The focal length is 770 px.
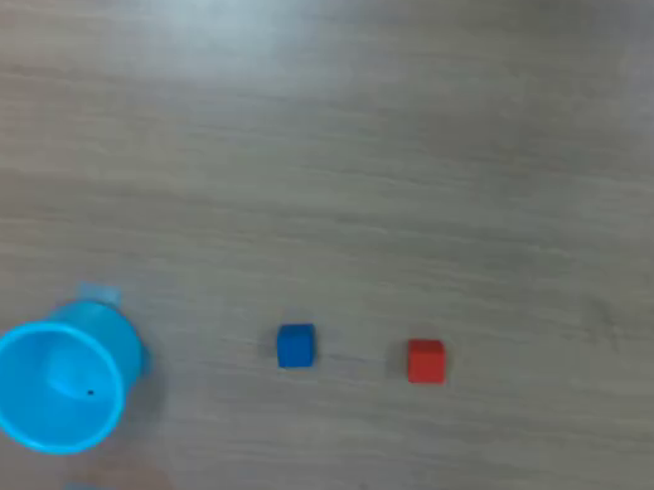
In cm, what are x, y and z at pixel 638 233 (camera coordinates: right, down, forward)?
(22.1, -0.8, 55.5)

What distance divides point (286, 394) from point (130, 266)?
157 mm

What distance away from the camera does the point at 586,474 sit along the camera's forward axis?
0.604 metres

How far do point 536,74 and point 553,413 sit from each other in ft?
0.835

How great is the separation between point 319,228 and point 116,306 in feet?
0.556

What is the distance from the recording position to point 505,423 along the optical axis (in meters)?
0.598

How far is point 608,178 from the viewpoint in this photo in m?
0.547

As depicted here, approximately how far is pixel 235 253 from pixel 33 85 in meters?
0.186

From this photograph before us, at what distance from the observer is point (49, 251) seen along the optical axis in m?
0.584

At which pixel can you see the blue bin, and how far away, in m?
(49,386), 0.597 m

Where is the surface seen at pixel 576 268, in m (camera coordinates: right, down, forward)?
(0.181, 0.018, 0.564)

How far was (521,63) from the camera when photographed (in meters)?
0.531

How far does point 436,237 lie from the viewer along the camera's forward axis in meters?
0.564

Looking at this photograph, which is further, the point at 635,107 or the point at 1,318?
the point at 1,318

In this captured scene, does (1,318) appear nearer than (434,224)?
No

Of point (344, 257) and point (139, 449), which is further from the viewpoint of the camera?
point (139, 449)

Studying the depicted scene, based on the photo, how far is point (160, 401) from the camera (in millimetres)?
610

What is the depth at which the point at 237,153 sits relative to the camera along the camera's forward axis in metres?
0.557
